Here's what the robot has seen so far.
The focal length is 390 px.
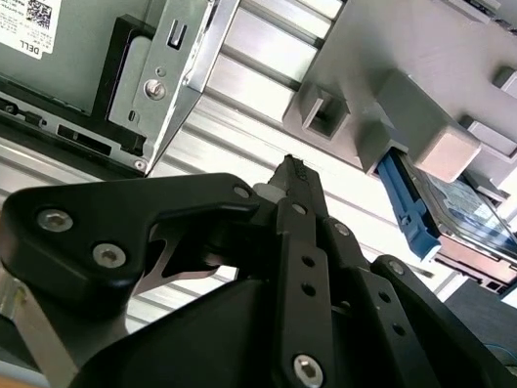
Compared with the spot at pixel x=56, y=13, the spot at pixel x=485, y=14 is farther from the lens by 0.102 metres.
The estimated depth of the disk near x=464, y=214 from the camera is 0.265 metres.
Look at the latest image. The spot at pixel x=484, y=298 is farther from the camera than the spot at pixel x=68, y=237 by 1.428 metres.
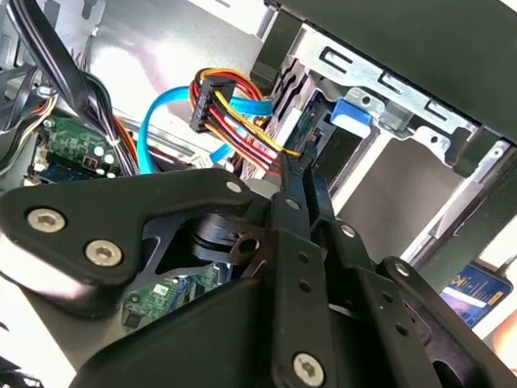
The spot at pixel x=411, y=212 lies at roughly 0.223 metres from the camera.
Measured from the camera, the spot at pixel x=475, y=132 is 0.154 metres away.
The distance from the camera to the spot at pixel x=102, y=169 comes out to 0.319 metres.
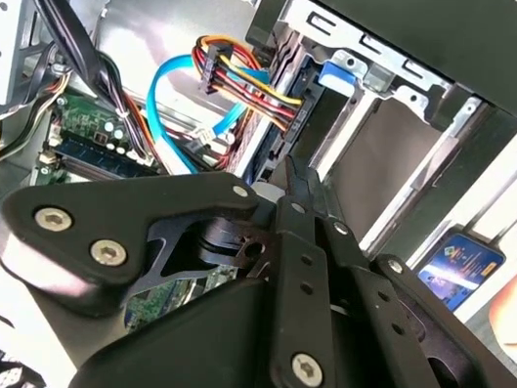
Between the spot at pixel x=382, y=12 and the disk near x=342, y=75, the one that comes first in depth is the spot at pixel x=382, y=12.
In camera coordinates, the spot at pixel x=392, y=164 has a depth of 0.257 metres.
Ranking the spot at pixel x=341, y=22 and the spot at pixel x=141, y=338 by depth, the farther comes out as the spot at pixel x=341, y=22.
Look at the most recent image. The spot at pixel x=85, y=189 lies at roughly 0.084 metres from the camera.
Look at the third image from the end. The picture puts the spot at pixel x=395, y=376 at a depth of 0.069 metres.
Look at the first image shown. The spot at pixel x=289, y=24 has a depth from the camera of 0.315 metres.
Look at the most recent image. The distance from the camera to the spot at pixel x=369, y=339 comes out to 0.080 metres.
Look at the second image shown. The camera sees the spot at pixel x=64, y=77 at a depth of 0.191 metres.
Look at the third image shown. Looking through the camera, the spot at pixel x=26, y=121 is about 0.343 metres away.
